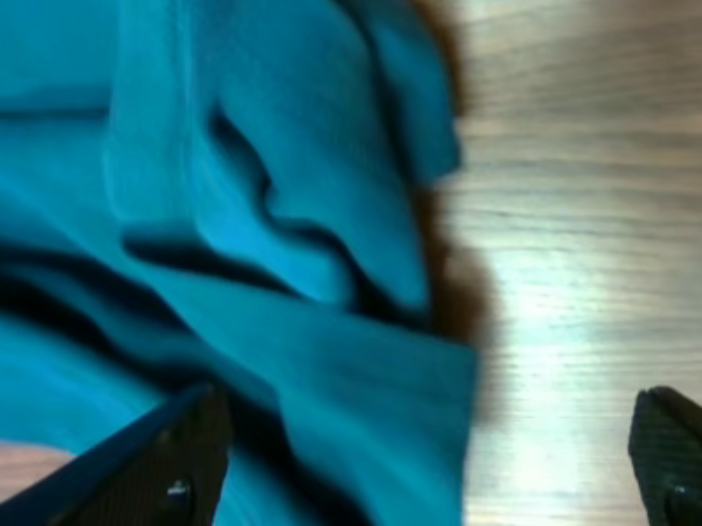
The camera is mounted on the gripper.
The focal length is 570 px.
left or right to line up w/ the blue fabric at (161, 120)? That's left.
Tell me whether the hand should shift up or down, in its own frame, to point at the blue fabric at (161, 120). Move up.
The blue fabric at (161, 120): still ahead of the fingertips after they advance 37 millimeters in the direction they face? Yep
